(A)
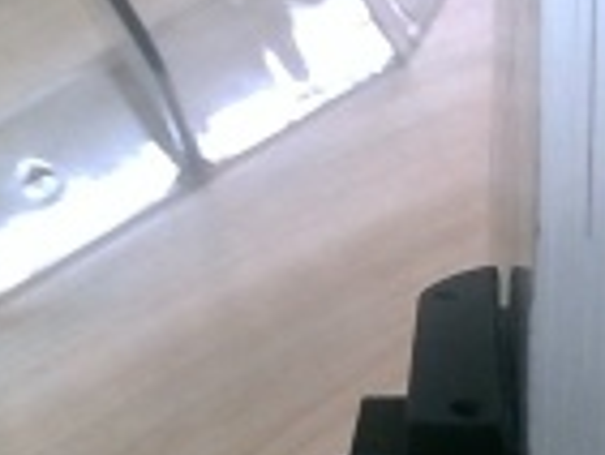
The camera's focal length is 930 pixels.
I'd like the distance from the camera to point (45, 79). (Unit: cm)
~30.7 centimetres
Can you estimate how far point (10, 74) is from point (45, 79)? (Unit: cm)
~1.0 centimetres
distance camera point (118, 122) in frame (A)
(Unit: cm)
~30.6 centimetres
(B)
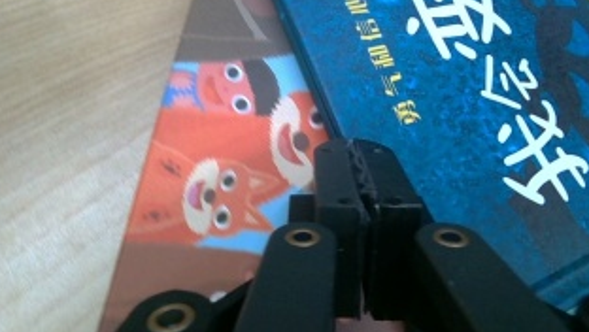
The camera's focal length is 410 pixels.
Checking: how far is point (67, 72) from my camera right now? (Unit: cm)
~12.5 centimetres
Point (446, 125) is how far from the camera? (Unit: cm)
~10.8 centimetres
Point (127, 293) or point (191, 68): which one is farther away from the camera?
point (191, 68)
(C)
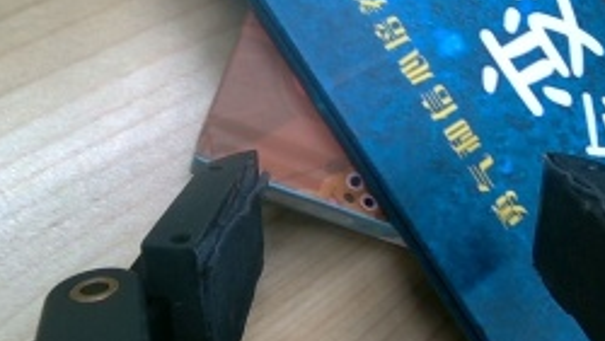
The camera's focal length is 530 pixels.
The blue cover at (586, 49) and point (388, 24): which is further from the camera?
the blue cover at (586, 49)
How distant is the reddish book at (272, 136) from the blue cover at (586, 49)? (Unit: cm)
~9.0 centimetres
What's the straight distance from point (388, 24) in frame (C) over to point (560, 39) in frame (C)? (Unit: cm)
~5.5 centimetres
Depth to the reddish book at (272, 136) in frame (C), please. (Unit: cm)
~11.2 centimetres
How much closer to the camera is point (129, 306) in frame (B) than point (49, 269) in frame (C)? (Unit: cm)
2.2 centimetres
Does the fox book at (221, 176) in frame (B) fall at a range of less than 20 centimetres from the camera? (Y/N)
Y
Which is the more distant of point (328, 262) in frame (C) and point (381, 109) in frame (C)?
point (328, 262) in frame (C)
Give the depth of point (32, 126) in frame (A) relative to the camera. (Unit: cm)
~30.5 centimetres
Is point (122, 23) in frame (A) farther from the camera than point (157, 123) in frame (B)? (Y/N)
Y
